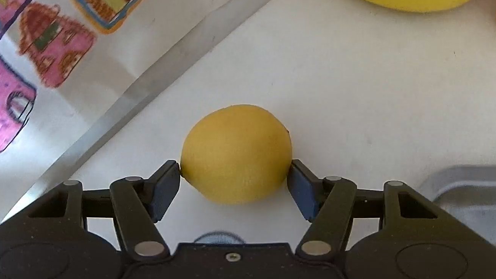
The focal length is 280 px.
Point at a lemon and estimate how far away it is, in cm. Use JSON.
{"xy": [237, 152], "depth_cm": 11.7}
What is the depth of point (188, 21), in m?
0.226
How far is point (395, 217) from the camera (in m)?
0.064
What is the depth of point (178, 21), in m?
0.220
